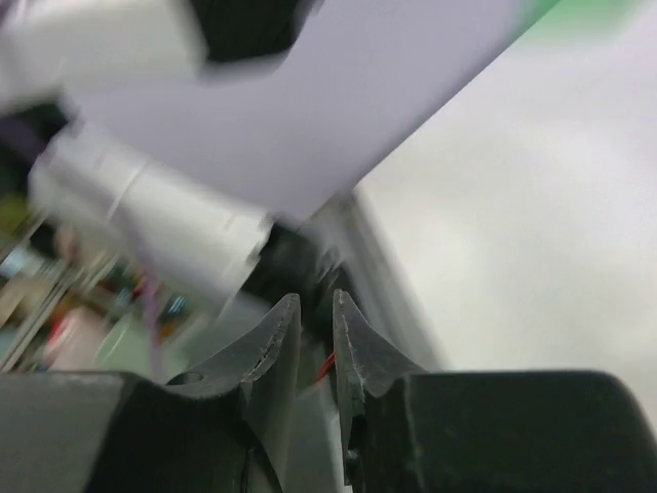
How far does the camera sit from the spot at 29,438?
I'd estimate 31 millimeters.
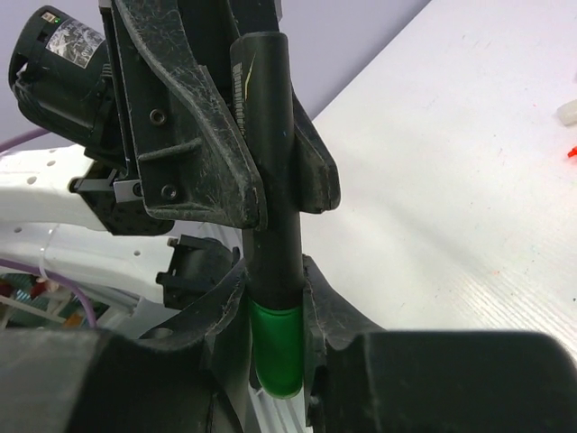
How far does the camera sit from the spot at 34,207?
I'd estimate 289 millimeters.
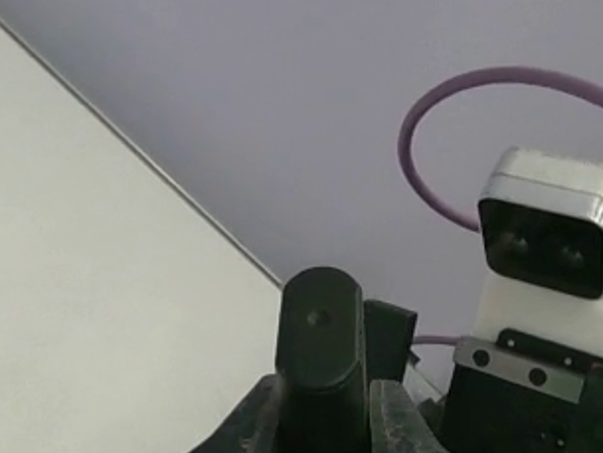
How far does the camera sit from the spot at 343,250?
I'd estimate 824 millimeters.
